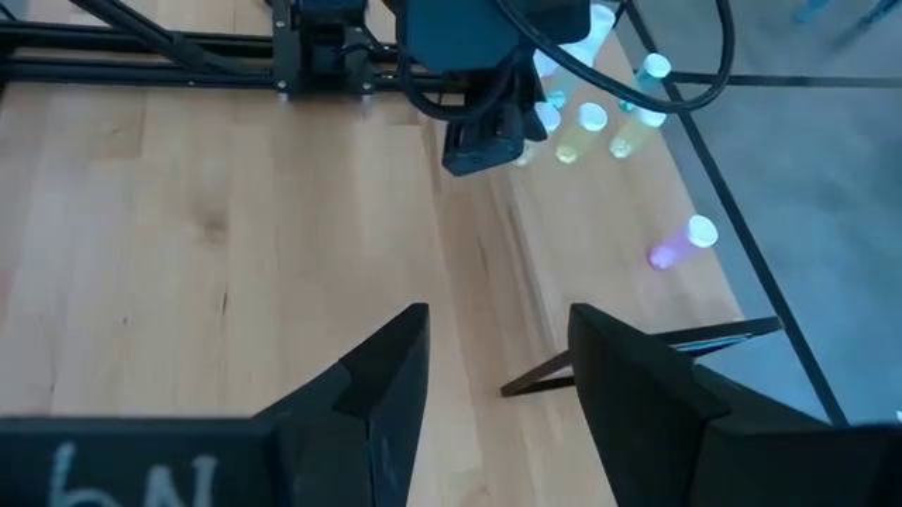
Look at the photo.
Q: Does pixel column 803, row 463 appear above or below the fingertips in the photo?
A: below
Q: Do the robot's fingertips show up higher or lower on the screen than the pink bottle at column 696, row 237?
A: lower
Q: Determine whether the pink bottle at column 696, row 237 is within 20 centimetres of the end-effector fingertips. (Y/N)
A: N
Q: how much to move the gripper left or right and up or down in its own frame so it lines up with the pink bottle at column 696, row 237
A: 19.4 centimetres right; 6.5 centimetres down
